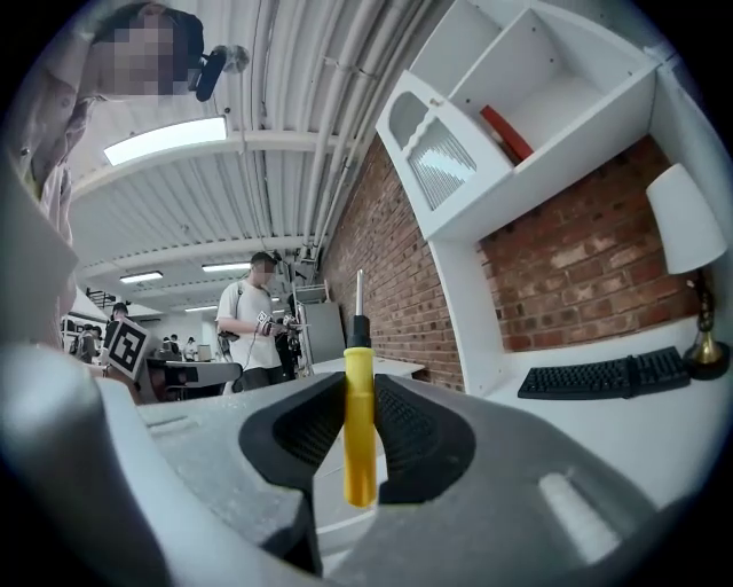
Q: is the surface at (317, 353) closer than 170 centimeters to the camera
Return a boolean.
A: false
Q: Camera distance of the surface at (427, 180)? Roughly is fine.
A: Depth: 45 centimeters.
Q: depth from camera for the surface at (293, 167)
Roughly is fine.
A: 168 centimeters from the camera.
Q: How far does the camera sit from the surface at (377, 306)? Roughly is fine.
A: That's 151 centimeters.
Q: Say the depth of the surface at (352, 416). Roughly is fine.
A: That's 10 centimeters.
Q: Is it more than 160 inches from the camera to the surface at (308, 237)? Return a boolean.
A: false
